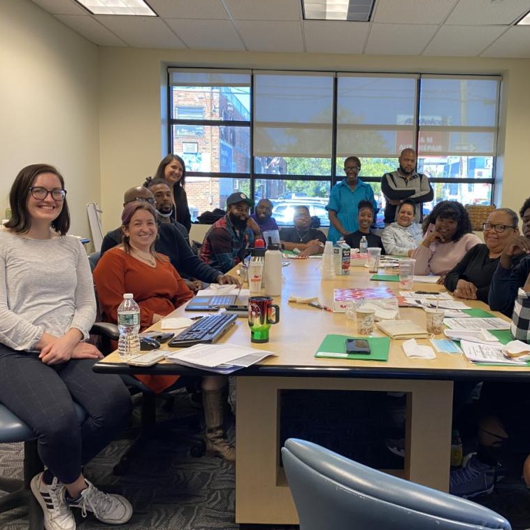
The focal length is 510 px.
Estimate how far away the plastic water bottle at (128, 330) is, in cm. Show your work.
Opposite edges: (128, 293), (128, 358)
Actual size ≈ 20.8 cm
Size in pixels = 358 - 293 = 65 px
Depth = focal length × actual size / size in pixels = 510 × 20.8 / 65 = 163.2 cm
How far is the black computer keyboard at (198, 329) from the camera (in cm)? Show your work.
Opposite edges: (169, 341), (235, 322)
Actual size ≈ 24.6 cm
Size in pixels = √((235 - 169)² + (341 - 322)²) = 69 px
Depth = focal length × actual size / size in pixels = 510 × 24.6 / 69 = 181.8 cm
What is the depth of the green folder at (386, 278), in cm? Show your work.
Opposite edges: (370, 277), (399, 278)
Actual size ≈ 18.7 cm
Size in pixels = √((399 - 370)² + (278 - 277)²) = 29 px
Depth = focal length × actual size / size in pixels = 510 × 18.7 / 29 = 328.9 cm
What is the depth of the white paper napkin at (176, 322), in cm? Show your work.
Opposite edges: (160, 324), (193, 321)
Actual size ≈ 13.0 cm
Size in pixels = √((193 - 160)² + (324 - 321)²) = 33 px
Depth = focal length × actual size / size in pixels = 510 × 13.0 / 33 = 200.9 cm
